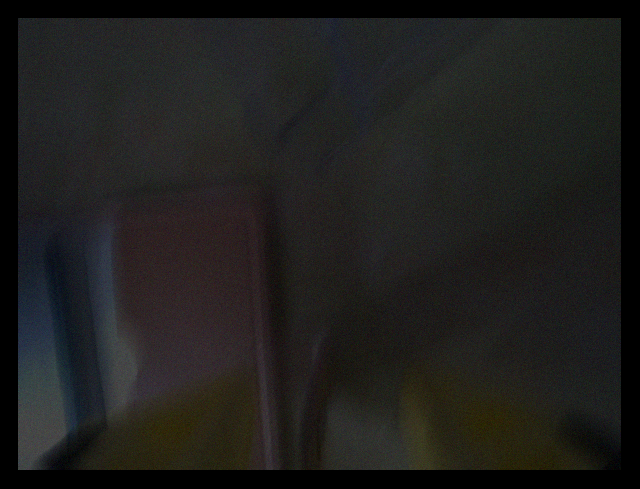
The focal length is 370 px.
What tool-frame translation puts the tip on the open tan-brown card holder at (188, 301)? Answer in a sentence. I'd say 4.5 cm left, 0.7 cm up and 3.0 cm forward.
